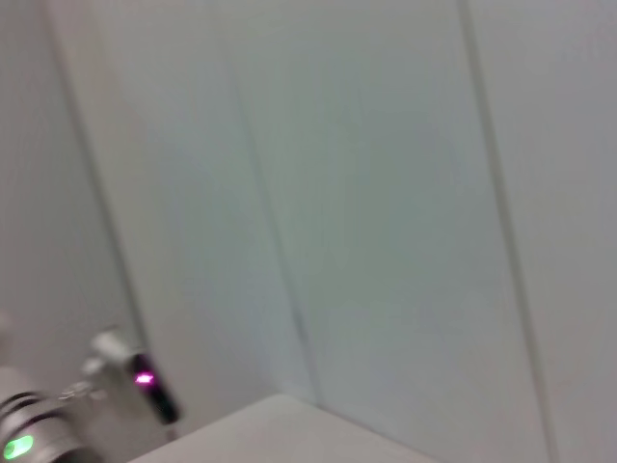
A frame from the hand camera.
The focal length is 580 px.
Input: is pixel 360,79 more distant from the lens than pixel 34,364
Output: No
Input: please estimate depth for pixel 285,334
(in cm)
Output: 83.9 cm
Input: Calculate the distance from pixel 40,253 to pixel 285,334. (in cm)
Output: 80.2 cm
Input: distance camera pixel 40,253
(in cm)
Output: 136.7 cm
Input: How far does the camera sit from pixel 461,284 in cm?
Output: 53.9 cm
Input: Quick check: how far is pixel 34,364 from pixel 461,284 in cm?
Output: 119.1 cm
Input: What is the depth value of pixel 387,178 in cm?
Output: 56.9 cm
